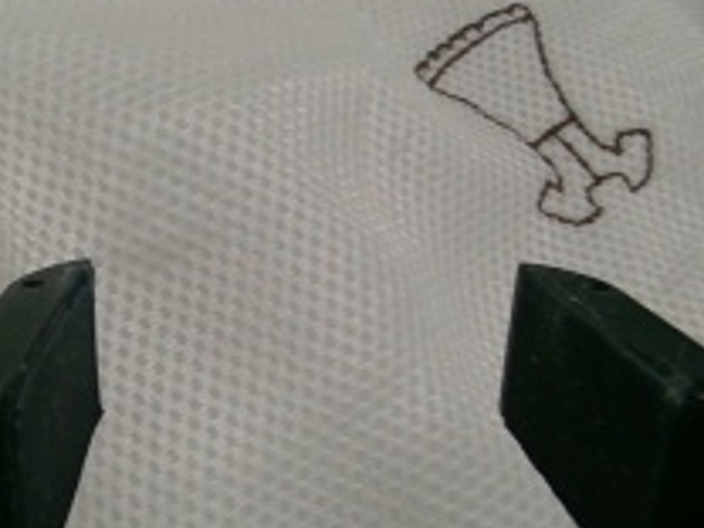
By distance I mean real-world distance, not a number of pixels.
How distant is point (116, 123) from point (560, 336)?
13.1 cm

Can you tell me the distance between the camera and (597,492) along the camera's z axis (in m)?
0.090

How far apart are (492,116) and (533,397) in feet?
0.599

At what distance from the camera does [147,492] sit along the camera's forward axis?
0.155 meters

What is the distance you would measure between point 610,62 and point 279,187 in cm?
18.2

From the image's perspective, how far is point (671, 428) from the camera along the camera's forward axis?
79 mm

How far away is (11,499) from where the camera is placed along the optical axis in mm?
68

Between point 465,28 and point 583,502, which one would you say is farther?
point 465,28

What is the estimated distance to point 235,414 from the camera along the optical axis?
0.172 m

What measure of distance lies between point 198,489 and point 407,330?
0.075m

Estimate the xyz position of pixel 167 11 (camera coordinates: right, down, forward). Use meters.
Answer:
(-0.056, -0.076, 0.219)

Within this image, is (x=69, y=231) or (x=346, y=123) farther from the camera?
(x=346, y=123)

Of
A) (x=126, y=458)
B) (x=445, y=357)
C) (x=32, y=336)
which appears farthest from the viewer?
(x=445, y=357)

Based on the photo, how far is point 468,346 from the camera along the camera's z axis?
218mm

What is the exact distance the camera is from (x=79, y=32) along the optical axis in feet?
0.648

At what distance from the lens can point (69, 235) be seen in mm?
172

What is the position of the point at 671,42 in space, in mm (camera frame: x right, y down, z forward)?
(136, -96, 351)

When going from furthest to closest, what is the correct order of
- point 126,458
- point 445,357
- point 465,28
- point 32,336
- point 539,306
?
point 465,28 → point 445,357 → point 126,458 → point 539,306 → point 32,336

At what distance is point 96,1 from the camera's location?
20.7cm

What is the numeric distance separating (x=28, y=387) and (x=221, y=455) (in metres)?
0.100

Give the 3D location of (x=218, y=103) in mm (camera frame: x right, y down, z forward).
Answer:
(-37, -44, 202)

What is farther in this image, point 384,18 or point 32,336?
point 384,18

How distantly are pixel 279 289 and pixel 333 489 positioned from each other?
0.052m
